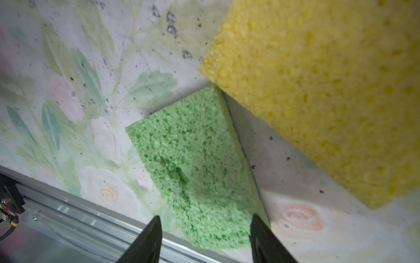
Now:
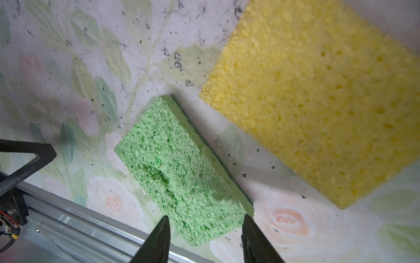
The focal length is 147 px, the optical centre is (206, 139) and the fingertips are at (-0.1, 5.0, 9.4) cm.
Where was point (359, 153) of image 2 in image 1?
[409, 144]
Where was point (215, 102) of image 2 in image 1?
[220, 78]
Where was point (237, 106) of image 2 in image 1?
[250, 83]
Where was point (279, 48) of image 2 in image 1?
out of view
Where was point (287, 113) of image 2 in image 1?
[316, 91]
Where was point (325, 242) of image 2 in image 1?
[340, 239]
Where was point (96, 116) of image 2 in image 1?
[79, 98]
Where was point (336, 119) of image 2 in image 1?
[384, 99]
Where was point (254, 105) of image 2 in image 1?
[272, 82]
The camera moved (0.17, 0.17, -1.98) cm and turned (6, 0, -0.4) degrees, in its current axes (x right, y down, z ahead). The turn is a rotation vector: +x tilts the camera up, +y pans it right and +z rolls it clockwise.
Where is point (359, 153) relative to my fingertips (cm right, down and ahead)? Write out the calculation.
In image 1: (409, 144)
Lens distortion: small
Without the rotation = (409, 144) rotated by (-6, 0, 0.4) degrees = (411, 161)
Parallax in x = 411 - 359 = 52 px
Pixels from centre = 411 - 206 = 205 px
Depth = (focal length · move right - pixels from centre · move ahead) / parallax = (147 · 0.17 - 205 · (-1.98)) / 52 = (24.99 - (-405.9)) / 52 = 430.89 / 52 = 8.3 cm
Right of the camera = (x - centre x) · depth / focal length = (359 - 206) · 8.3 / 147 = 8.6 cm
Down from the camera = (y - centre y) · depth / focal length = (153 - 139) · 8.3 / 147 = 0.8 cm
From the fingertips = (right, down, depth) - fingertips = (8.6, 0.8, 8.3) - (-0.1, 5.0, 9.4) = (8.7, -4.2, -1.1) cm
If I closed now, would that point be between the fingertips? no
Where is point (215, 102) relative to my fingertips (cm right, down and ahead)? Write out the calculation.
In image 1: (220, 78)
Lens distortion: small
Without the rotation = (220, 78) rotated by (-6, 0, 0.4) degrees = (220, 95)
Parallax in y = 95 - 102 = -7 px, too small to triangulate
Estimated depth ≈ 10.0 cm
Right of the camera ≈ 0.6 cm
Down from the camera ≈ -2.3 cm
From the fingertips = (right, down, depth) - fingertips = (0.6, -2.3, 10.0) - (-0.1, 5.0, 9.4) = (0.7, -7.3, 0.6) cm
If I closed now, would that point be between the fingertips? no
